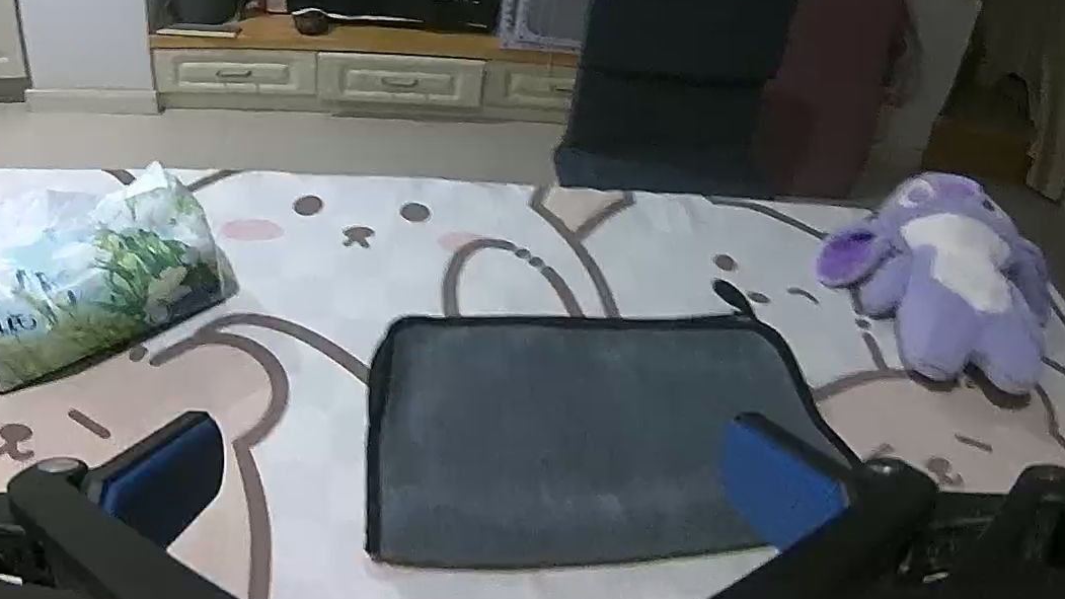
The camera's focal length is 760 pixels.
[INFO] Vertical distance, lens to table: 37.1 cm
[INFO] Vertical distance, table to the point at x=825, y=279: 0.0 cm
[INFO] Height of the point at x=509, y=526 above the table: 2.5 cm
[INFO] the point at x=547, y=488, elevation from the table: 1.9 cm
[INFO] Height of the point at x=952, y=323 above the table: 5.4 cm
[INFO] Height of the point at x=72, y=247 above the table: 7.4 cm
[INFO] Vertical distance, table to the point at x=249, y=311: 0.0 cm
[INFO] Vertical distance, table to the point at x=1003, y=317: 6.4 cm
